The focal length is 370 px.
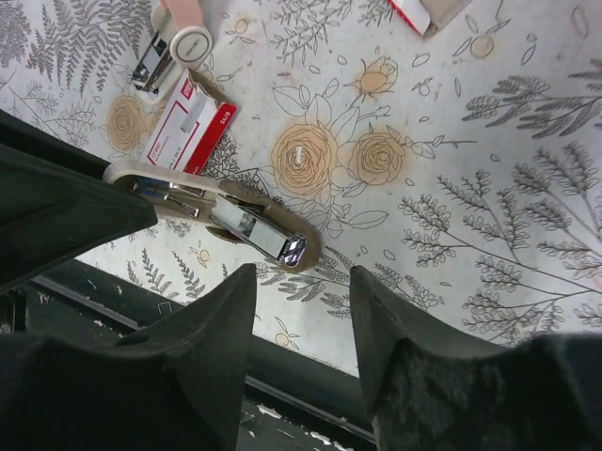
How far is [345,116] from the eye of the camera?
18.8cm

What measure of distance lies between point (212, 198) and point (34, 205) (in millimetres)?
81

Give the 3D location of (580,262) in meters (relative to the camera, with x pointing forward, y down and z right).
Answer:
(0.147, 0.013, 0.112)

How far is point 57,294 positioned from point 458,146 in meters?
0.334

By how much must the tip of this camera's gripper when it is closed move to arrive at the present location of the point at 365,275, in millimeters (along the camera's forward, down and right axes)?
(-21, -3, 22)

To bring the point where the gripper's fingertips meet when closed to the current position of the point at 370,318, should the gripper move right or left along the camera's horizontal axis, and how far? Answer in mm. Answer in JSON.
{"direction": "right", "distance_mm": 20}

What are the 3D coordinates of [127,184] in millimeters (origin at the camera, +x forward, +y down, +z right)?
(170, -21, -82)

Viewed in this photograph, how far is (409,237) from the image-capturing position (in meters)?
0.178

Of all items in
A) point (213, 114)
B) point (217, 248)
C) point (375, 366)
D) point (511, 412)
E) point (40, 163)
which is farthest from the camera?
point (217, 248)

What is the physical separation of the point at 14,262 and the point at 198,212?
8.2 centimetres

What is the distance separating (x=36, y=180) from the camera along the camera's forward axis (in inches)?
5.50

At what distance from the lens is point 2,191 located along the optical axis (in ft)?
0.445

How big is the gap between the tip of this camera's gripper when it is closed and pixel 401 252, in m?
0.057

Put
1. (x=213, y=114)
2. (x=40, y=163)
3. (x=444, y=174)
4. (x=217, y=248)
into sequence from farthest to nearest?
1. (x=217, y=248)
2. (x=213, y=114)
3. (x=444, y=174)
4. (x=40, y=163)

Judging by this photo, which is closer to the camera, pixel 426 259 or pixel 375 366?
pixel 375 366

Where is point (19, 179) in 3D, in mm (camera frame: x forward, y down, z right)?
(137, -19, -107)

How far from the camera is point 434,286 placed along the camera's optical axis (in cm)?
17.4

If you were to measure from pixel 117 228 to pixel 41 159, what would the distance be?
0.044 metres

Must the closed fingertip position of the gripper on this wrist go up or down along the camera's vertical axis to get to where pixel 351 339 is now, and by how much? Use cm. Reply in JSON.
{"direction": "down", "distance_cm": 4.0}

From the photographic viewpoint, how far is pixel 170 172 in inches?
7.09

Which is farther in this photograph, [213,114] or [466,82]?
[213,114]

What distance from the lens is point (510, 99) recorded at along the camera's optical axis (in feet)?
0.508

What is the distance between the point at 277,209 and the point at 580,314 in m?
0.146

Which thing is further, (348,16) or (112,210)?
(348,16)

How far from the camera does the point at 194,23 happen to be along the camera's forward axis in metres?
0.203

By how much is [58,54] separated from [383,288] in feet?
1.070

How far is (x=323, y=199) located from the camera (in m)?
0.197
